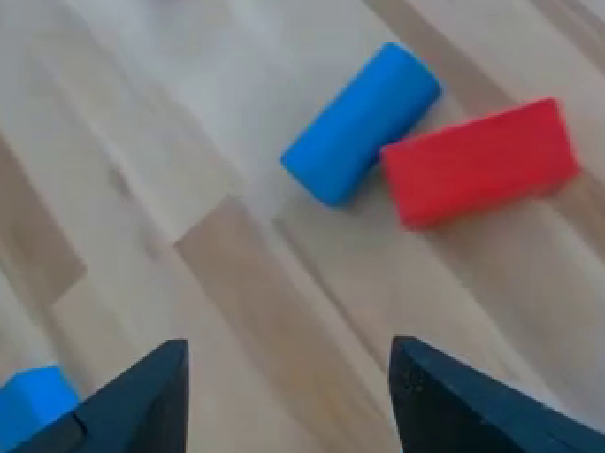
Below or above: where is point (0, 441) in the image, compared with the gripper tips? Below.
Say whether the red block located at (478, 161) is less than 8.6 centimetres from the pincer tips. Nope.
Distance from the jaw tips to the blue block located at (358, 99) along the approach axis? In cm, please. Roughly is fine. 13
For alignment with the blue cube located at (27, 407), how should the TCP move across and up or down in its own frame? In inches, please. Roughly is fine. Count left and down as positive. 4, 4
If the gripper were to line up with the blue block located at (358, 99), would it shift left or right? right
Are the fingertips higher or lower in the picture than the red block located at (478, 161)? Lower.
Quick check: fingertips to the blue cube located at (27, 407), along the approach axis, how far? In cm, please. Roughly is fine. 13
